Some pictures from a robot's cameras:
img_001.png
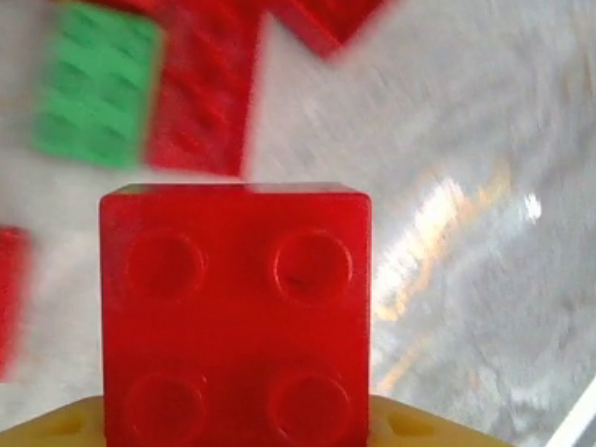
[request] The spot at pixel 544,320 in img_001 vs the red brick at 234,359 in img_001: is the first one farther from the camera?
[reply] yes
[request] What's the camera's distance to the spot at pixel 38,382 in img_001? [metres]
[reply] 0.208
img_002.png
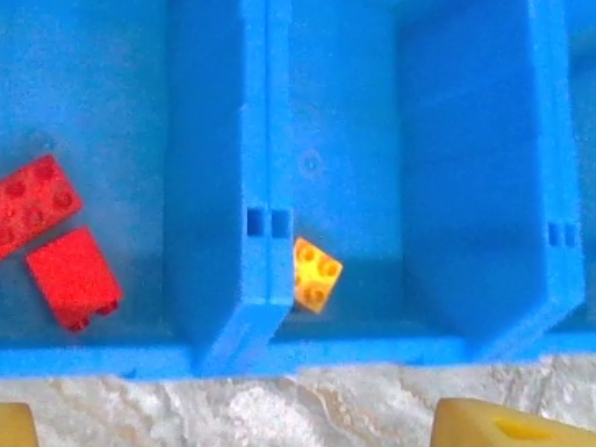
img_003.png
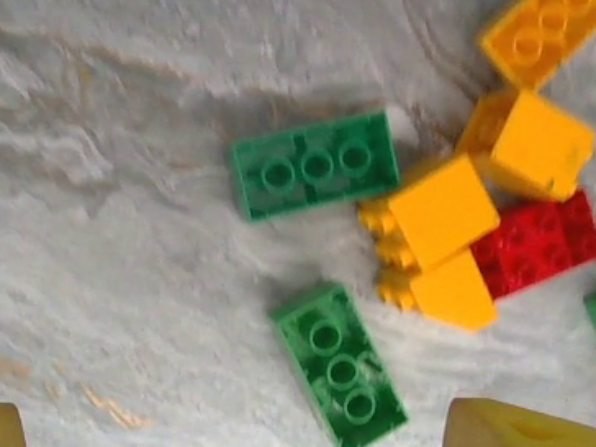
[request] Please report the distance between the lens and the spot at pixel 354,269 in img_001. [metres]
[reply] 0.073
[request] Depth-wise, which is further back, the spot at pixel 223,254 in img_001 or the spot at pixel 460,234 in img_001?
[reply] spot at pixel 460,234 in img_001
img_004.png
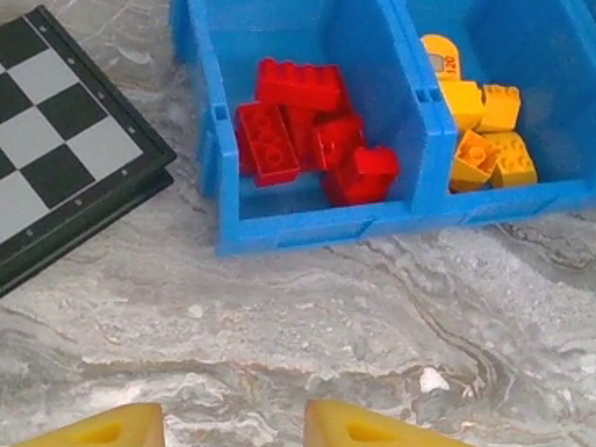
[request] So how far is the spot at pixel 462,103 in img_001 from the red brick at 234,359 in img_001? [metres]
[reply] 0.196
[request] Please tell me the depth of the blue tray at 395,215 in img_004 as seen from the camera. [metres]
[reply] 0.475
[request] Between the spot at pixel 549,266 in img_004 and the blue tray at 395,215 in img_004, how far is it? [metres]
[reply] 0.161
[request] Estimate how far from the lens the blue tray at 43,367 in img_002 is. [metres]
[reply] 0.263
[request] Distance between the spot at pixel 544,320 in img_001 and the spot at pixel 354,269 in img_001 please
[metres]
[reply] 0.207
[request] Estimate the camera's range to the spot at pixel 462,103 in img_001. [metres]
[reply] 0.246
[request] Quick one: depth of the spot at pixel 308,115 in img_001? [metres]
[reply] 0.230
